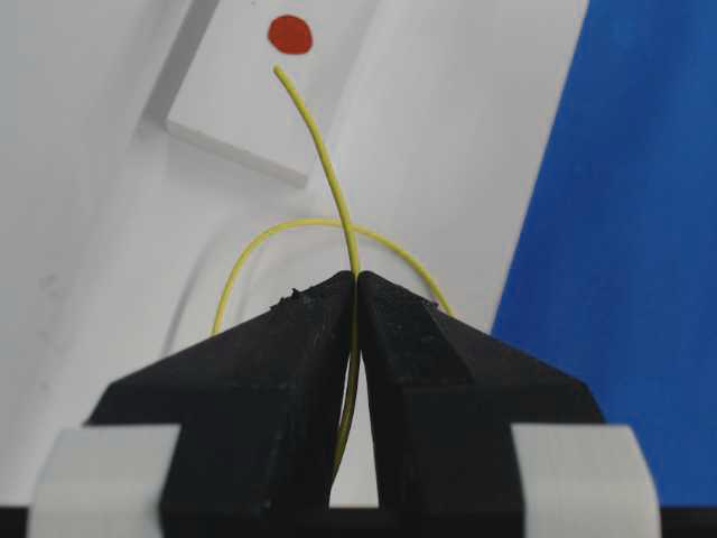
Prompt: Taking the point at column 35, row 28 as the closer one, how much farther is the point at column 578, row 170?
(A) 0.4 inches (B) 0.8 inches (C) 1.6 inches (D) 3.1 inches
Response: C

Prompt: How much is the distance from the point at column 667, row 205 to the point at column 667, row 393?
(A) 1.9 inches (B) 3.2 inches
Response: B

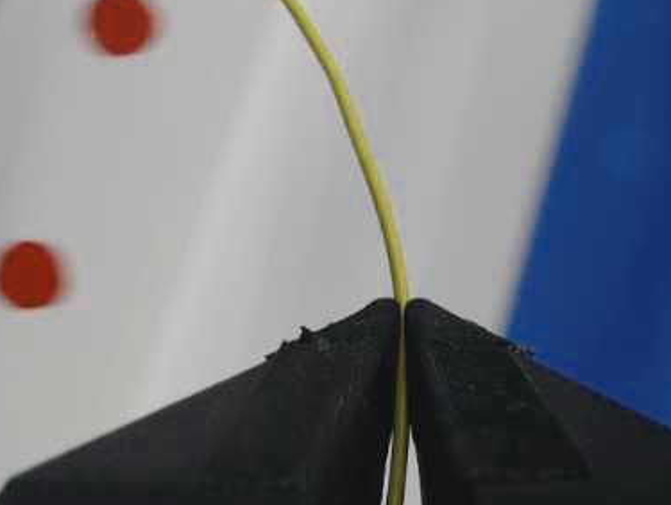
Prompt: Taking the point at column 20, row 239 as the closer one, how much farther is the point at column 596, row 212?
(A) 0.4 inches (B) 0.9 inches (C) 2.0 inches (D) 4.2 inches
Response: C

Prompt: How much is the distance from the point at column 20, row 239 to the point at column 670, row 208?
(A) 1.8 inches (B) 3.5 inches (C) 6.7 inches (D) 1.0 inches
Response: C

